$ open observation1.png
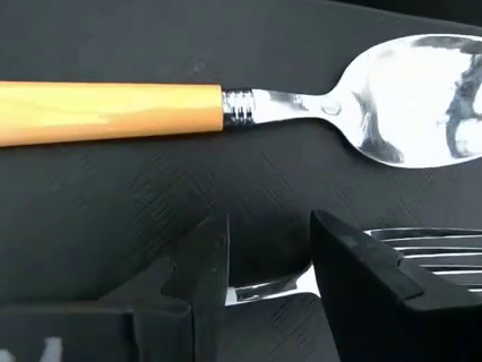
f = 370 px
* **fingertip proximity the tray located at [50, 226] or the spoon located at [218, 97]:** the spoon
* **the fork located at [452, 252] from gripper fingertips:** 63mm
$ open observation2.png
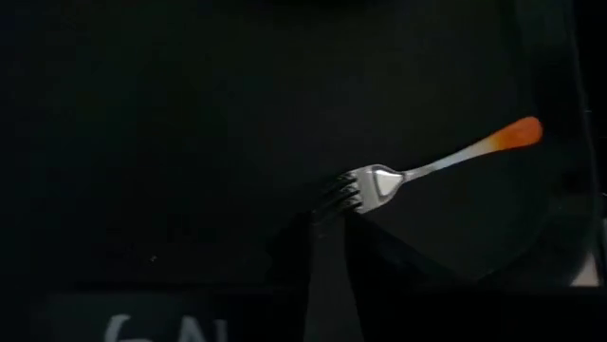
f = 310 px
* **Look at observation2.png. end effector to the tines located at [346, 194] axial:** 35mm
